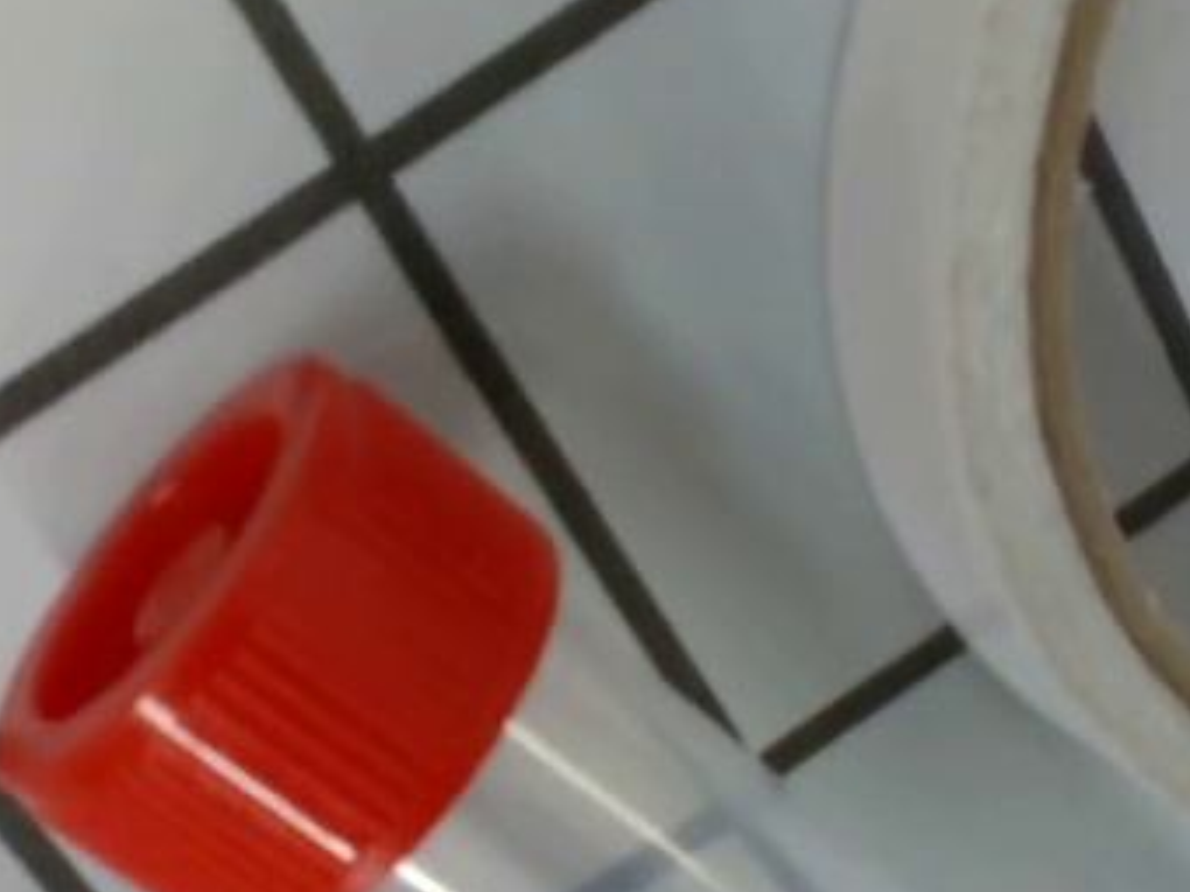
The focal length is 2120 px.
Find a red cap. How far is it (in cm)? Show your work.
Pixel: (295, 638)
Edge pixels: (137, 881), (433, 438)
Apparent size = sqrt((433 - 137)^2 + (881 - 438)^2) = 533 px
Physical size: about 2.7 cm
Depth = focal length * physical size / apparent size = 2120 * 2.7 / 533 = 10.7 cm
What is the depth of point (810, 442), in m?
0.134
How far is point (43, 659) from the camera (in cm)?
11.6
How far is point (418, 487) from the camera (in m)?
0.105
